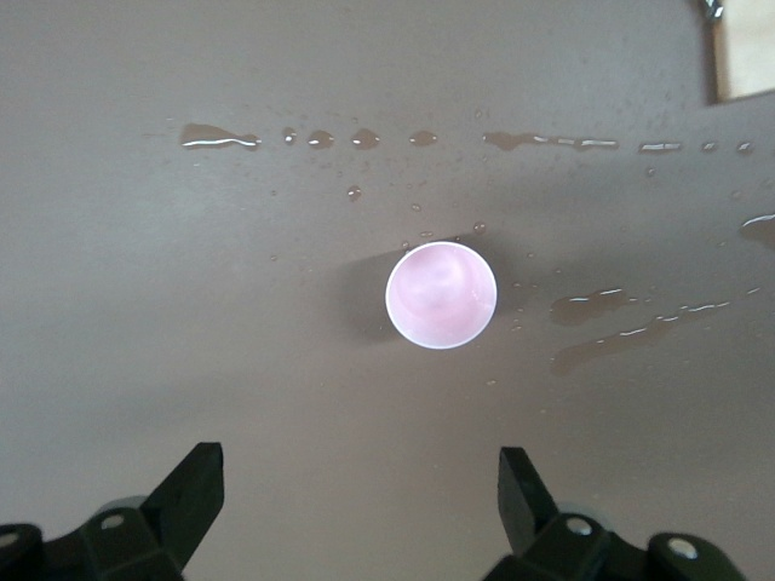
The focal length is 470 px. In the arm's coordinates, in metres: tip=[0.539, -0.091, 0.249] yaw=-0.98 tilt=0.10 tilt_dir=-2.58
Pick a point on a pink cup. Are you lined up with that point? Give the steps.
Pink cup: pixel (442, 289)
Where the gripper would land: (380, 313)
Gap right in the image: about 0.053 m
Gap up in the image: about 0.023 m
Image right, in the arm's axes = (cos(yaw), sin(yaw)) = (cos(-0.98), sin(-0.98)) = (0.557, -0.830)
Image up, in the arm's axes = (-sin(yaw), cos(yaw)) = (0.830, 0.557)
Move = gap right * image right + gap up * image up = 0.053 * (0.557, -0.830) + 0.023 * (0.830, 0.557) = (0.049, -0.031) m
Goal = tip + move = (0.539, -0.091) + (0.049, -0.031) = (0.588, -0.122) m
Length of the move = sqrt(0.049^2 + (-0.031)^2) = 0.058 m
Lined up (within 0.02 m)? 0.058 >= 0.02, so no
